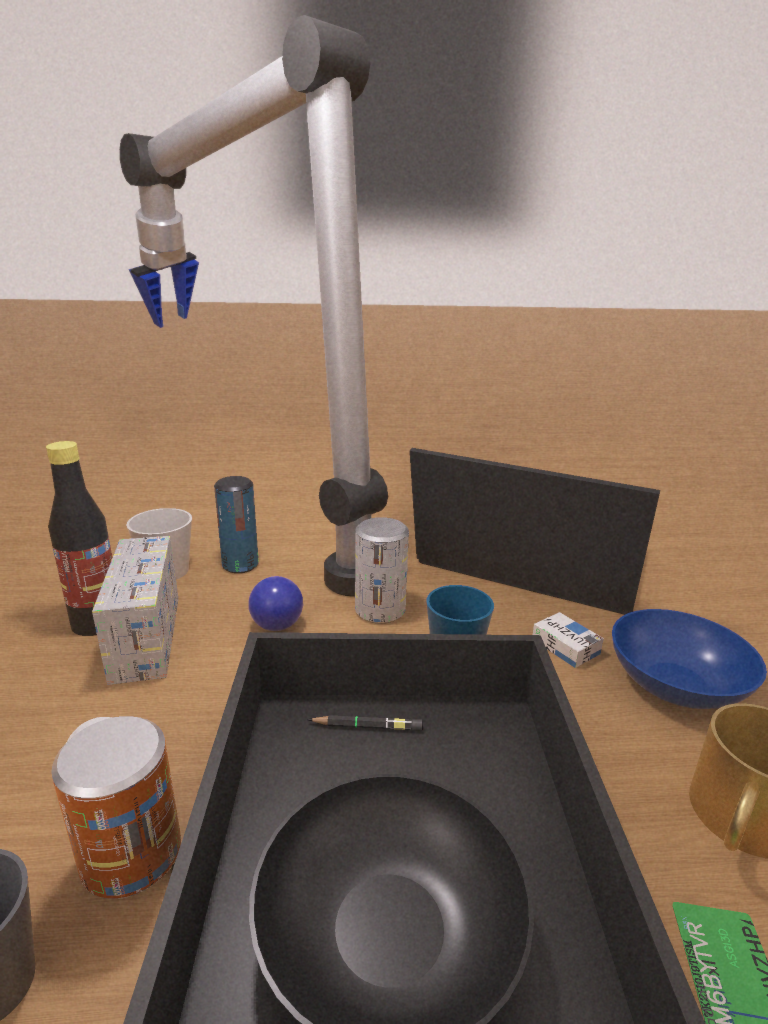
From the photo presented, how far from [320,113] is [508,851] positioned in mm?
708

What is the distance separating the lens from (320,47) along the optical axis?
1.943 feet

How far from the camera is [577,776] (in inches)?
18.90

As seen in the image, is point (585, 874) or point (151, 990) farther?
point (585, 874)

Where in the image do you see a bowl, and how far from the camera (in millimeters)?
[391, 906], 432 millimeters

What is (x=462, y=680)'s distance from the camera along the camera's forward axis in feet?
2.08

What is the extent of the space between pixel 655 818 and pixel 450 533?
0.43m

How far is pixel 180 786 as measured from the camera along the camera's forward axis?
0.53 meters

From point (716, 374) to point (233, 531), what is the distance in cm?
223.1

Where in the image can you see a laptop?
(532, 528)

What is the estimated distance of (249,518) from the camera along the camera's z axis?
844 mm

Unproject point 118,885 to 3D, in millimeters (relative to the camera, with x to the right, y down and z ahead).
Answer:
(-190, 267, 430)

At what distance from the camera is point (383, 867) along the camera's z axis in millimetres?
458

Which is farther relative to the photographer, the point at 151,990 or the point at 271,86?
the point at 271,86

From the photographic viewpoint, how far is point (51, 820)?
49.7 centimetres

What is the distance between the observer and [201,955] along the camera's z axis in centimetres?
40.3

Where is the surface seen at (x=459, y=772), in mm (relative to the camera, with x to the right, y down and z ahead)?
(69, 237, 548)

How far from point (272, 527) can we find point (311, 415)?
0.72 m

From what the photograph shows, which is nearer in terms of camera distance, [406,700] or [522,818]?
[522,818]
